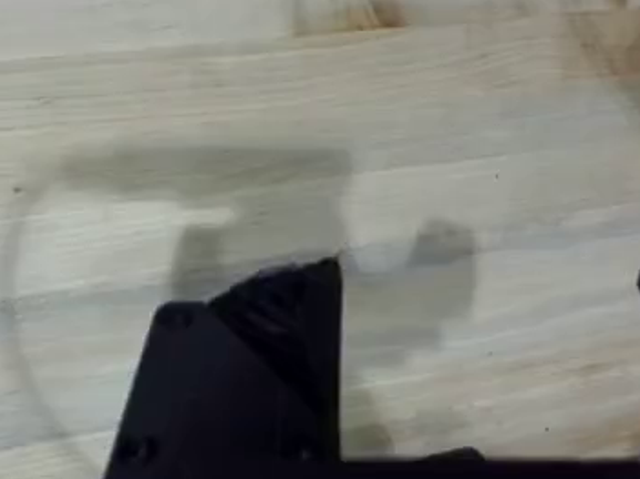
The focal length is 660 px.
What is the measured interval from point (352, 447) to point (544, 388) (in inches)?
5.56

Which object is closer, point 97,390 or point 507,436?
point 97,390

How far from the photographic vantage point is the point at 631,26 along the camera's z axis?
0.458 m

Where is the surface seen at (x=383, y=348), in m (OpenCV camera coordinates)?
(0.043, 0.073, 0.443)

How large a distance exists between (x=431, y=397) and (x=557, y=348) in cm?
9.7

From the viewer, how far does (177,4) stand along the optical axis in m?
0.407

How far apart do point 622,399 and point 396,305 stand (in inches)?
7.29

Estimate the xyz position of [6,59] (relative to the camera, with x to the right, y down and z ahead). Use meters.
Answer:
(-0.183, -0.106, 0.393)

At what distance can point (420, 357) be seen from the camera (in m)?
0.447

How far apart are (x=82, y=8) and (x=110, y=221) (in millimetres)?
128

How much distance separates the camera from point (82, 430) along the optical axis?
1.359 feet

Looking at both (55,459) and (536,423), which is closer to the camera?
(55,459)

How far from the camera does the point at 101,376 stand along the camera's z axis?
41.4 cm

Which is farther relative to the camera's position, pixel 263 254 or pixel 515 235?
pixel 515 235

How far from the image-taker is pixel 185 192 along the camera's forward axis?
41.5 cm

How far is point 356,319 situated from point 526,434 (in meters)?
0.149

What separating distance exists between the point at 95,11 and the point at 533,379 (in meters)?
0.373

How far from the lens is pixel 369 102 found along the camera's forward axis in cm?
43.1

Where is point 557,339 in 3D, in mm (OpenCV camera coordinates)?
(167, 70, 463)

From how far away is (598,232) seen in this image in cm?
46.4

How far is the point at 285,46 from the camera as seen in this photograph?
0.419 m
